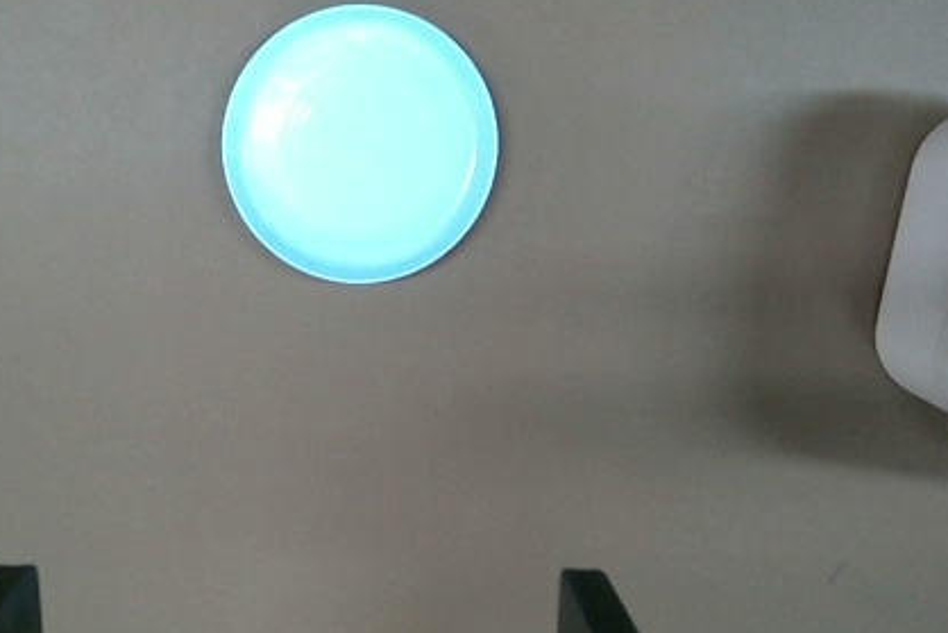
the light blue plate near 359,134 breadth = 0.19 metres.
